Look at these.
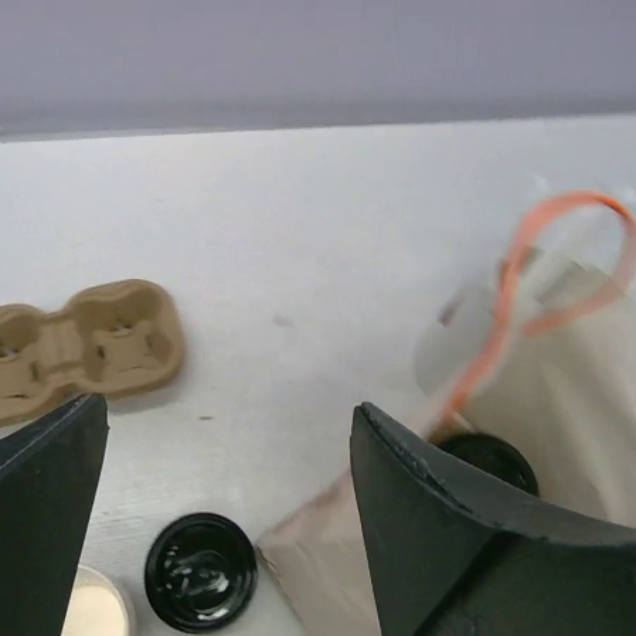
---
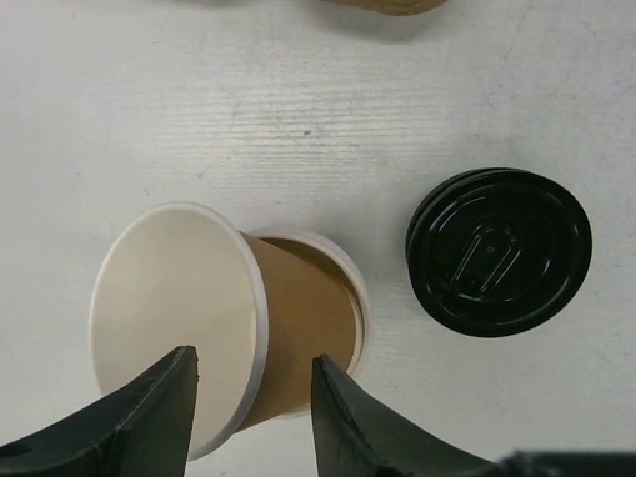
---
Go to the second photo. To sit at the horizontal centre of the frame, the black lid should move left.
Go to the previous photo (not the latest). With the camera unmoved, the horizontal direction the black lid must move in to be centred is right.
